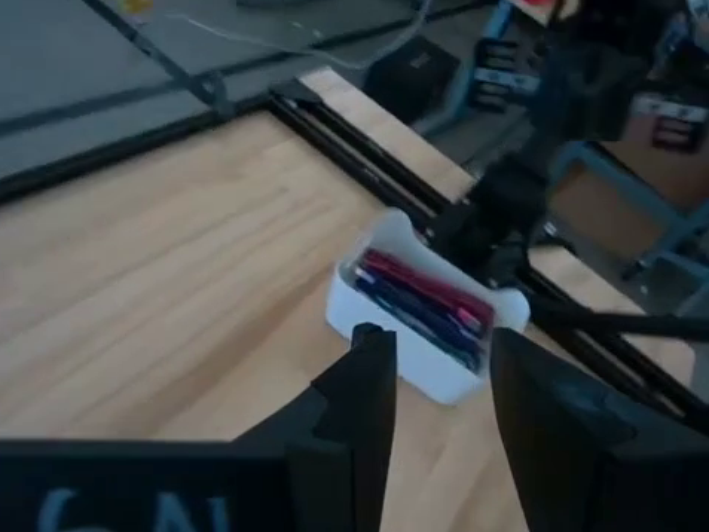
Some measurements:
Prompt: Which is nearest the camera out of the spot at pixel column 427, row 179 and the spot at pixel column 708, row 219?
Response: The spot at pixel column 427, row 179

Prompt: Camera-to-spot at pixel column 219, row 182 range? A rough figure will do.
Response: 61 cm

Prompt: how far between the spot at pixel column 265, row 152 and the spot at pixel column 498, row 375
A rough figure will do.
Response: 62 cm

Prompt: Okay, the spot at pixel column 188, row 43 versus the spot at pixel column 498, row 375: which one's closer to the camera?
Response: The spot at pixel column 498, row 375

Prompt: Is it the spot at pixel column 388, row 391 or the spot at pixel column 265, row 152 that's farther from the camera?
Response: The spot at pixel column 265, row 152

Prompt: How far apart, point to point, are the spot at pixel column 219, row 182 and the spot at pixel column 708, row 219? A rough figure will do.
Response: 225 cm

Prompt: how far is the spot at pixel column 188, row 43 from the spot at pixel column 388, row 391 in real life
A rough figure will do.
Response: 252 cm

